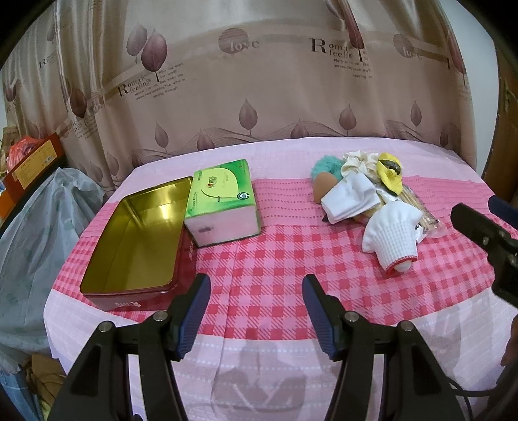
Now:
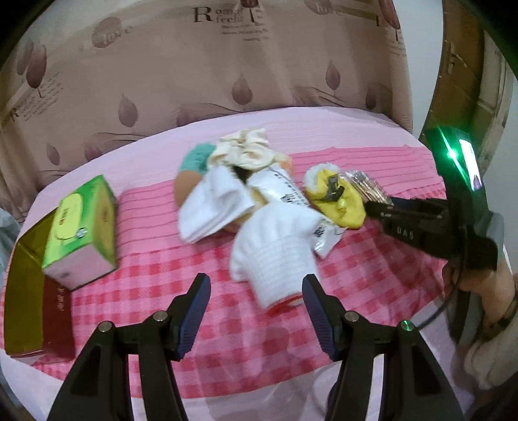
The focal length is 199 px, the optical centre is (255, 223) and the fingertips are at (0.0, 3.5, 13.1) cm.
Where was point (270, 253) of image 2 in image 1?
[393, 231]
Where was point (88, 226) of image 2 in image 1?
[249, 192]
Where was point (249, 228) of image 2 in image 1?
[380, 214]
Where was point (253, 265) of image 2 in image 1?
[381, 238]
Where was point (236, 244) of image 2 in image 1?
[369, 225]
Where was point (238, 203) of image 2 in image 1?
[372, 199]
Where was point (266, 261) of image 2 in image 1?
[390, 236]
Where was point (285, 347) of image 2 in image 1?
[395, 299]
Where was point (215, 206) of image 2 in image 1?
[358, 198]
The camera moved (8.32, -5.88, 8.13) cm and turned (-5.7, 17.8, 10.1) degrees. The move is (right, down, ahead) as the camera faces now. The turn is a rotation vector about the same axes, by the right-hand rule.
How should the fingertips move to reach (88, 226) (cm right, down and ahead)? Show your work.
In image 1: (249, 192)
Lens distortion: too large to triangulate
Depth ≈ 15.5 cm
Right of the camera ≈ -17.6 cm
Down from the camera ≈ 0.3 cm
Offset = (right, down, depth) - fingertips = (-17.6, 0.3, 15.5) - (0.0, 3.5, 13.1) = (-17.6, -3.2, 2.4) cm
Between the fingers? no
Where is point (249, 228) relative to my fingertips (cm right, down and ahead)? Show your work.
In image 1: (380, 214)
Lens distortion: too large to triangulate
Depth ≈ 16.5 cm
Right of the camera = (x - centre x) * depth / focal length = (249 - 255) * 16.5 / 199 = -0.5 cm
Down from the camera = (y - centre y) * depth / focal length = (228 - 223) * 16.5 / 199 = 0.4 cm
Offset = (right, down, depth) - fingertips = (-0.5, 0.4, 16.5) - (0.0, 3.5, 13.1) = (-0.5, -3.1, 3.4) cm
Between the fingers? no
